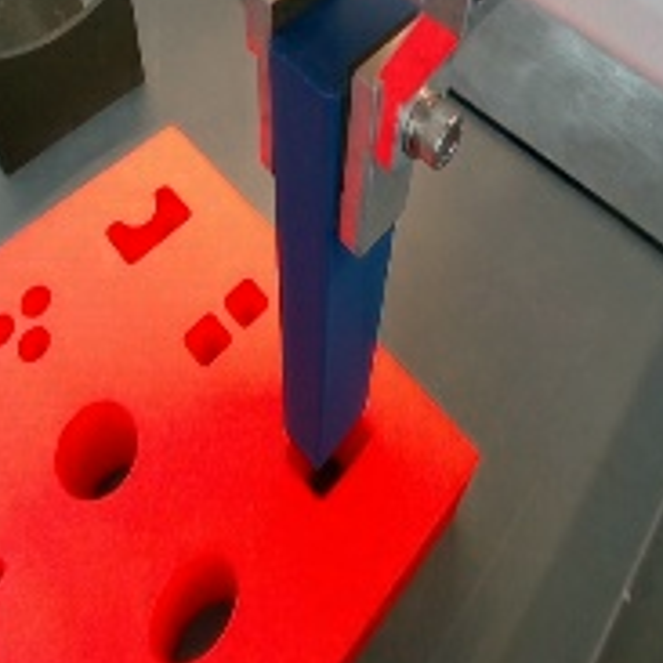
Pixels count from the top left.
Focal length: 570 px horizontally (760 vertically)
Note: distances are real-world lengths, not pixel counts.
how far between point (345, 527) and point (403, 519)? Roughly 2.4 centimetres.
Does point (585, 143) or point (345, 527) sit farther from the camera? Point (585, 143).
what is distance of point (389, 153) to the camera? Roughly 11.5 centimetres.
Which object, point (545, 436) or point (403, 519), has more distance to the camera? Point (545, 436).
